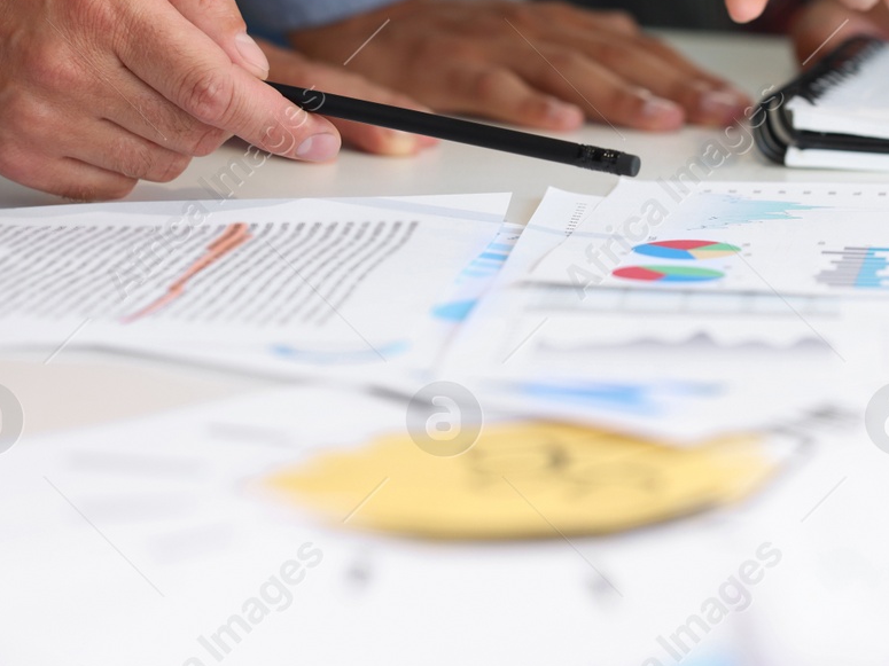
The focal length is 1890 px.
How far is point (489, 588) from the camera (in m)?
0.444
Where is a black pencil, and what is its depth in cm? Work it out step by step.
Pixel: (462, 132)
Endpoints: (267, 84), (642, 165)
Span in the image = √((642 - 267)² + (165 - 84)²) = 384 px
Actual span ≈ 14.3 cm
Depth = focal length · actual span / span in the image = 1890 · 14.3 / 384 = 70.4 cm
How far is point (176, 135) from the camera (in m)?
0.711
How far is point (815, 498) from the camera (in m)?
0.475
